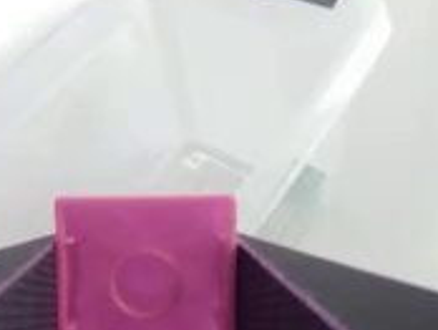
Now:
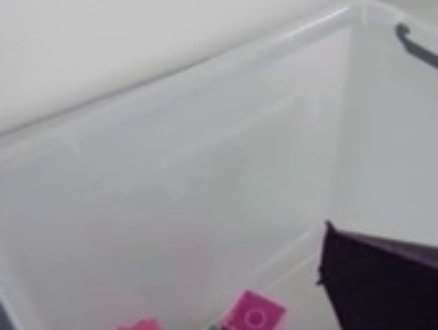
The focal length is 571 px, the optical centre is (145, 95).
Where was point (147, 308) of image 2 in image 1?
hidden
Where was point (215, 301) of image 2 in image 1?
hidden
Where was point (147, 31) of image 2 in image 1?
out of view
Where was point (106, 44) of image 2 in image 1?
out of view
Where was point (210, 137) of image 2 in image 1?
[41, 96]
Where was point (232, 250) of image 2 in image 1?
[104, 186]
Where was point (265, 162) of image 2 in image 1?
[102, 103]
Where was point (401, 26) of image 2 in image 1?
out of view
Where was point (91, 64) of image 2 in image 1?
out of view
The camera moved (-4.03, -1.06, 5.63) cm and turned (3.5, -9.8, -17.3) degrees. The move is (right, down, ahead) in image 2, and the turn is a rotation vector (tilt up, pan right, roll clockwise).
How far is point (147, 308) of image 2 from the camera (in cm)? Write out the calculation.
Same point in image 1: hidden, so can't triangulate
Depth ≈ 34.4 cm
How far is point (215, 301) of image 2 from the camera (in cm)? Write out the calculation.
Same point in image 1: hidden, so can't triangulate
Depth ≈ 37.2 cm
